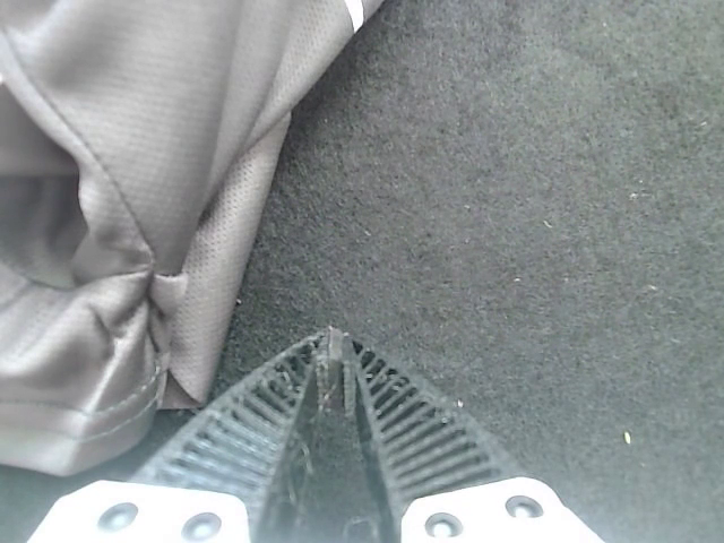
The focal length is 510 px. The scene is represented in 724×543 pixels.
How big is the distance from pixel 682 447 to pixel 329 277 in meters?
0.114

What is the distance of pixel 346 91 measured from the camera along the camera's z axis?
17.3cm

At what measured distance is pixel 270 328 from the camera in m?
0.164

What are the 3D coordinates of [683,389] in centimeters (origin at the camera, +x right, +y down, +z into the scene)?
(9.5, 3.6, 15.0)

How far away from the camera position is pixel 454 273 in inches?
6.34

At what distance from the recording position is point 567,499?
0.486ft

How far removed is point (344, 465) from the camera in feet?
0.505

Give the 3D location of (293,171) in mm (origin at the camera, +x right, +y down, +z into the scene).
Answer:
(-21, -31, 170)

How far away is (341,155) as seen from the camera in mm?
170

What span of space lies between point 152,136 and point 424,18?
0.105 meters

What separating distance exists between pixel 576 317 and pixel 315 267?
0.268 ft

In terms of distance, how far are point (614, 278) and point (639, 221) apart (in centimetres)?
2.0

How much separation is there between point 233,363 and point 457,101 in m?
0.112

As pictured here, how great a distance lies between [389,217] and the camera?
0.166m

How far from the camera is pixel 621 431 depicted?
15.0cm

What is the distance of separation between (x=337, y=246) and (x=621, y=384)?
0.094 meters

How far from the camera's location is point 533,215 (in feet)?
0.528

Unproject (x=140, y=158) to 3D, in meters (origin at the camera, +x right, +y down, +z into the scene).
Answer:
(-0.049, -0.024, 0.117)
